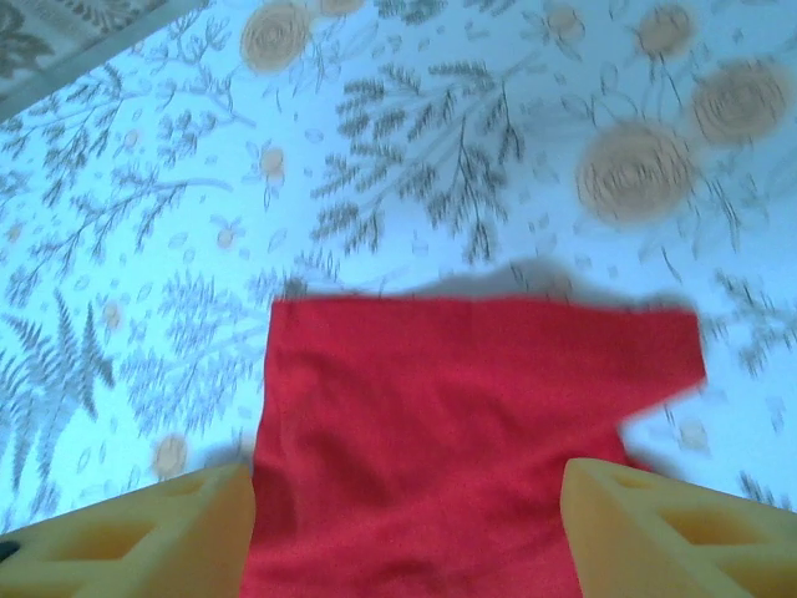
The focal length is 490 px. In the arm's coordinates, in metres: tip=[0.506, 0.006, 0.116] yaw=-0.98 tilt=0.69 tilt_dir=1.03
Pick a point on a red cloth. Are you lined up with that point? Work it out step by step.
Red cloth: pixel (425, 424)
Where the gripper would land if it went straight down: (487, 435)
Gap right in the picture ≈ -0.024 m
Gap up in the picture ≈ 0.004 m
Picture right, in the arm's axes = (cos(yaw), sin(yaw)) = (cos(-0.98), sin(-0.98)) = (0.557, -0.830)
Picture up, in the arm's axes = (-sin(yaw), cos(yaw)) = (0.830, 0.557)
Move = gap right × picture right + gap up × picture up = -0.024 × (0.557, -0.830) + 0.004 × (0.830, 0.557) = (-0.010, 0.022) m
Goal = tip + move = (0.506, 0.006) + (-0.010, 0.022) = (0.496, 0.028) m
Distance to move = √((-0.010)² + 0.022²) = 0.024 m
Lined up (within 0.02 m)? 0.024 ≥ 0.02, so no
